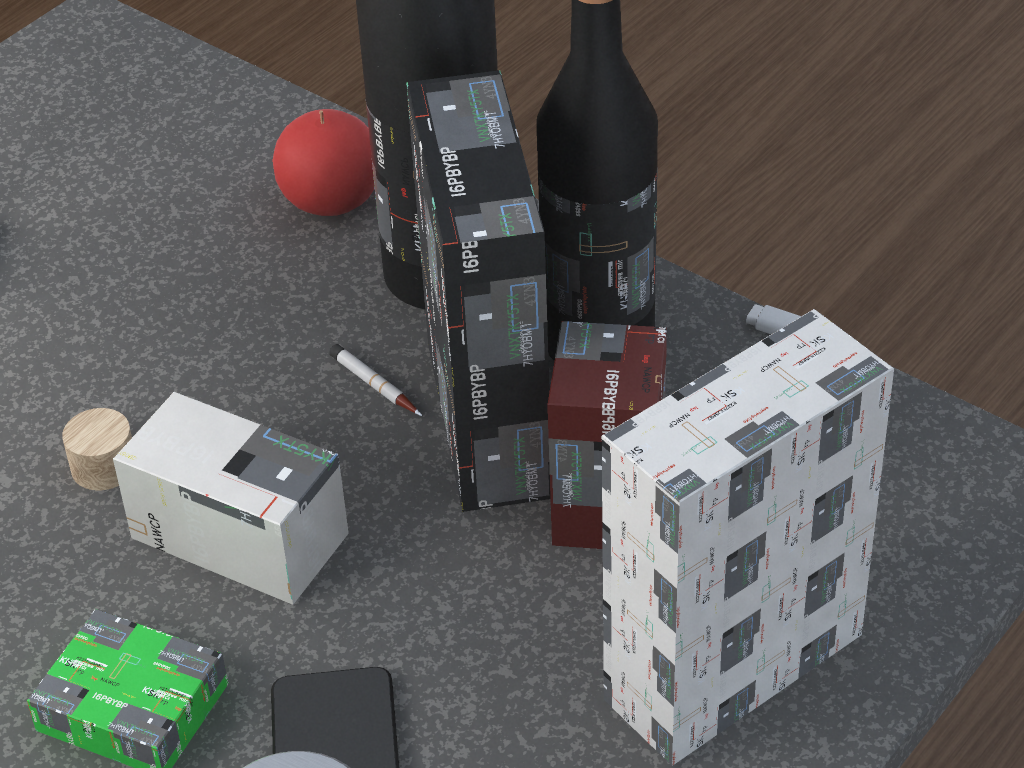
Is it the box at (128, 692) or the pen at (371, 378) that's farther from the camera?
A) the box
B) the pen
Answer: B
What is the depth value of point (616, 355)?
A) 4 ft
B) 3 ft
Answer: A
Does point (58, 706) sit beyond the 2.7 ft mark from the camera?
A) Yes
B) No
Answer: A
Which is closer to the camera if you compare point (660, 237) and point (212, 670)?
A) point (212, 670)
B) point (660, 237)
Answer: A
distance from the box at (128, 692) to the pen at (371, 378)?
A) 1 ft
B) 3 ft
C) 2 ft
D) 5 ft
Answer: A
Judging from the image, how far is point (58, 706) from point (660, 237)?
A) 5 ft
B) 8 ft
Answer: A
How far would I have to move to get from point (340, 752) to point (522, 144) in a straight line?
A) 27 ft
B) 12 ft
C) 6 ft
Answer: C
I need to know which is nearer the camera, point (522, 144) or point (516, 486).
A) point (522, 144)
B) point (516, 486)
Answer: B
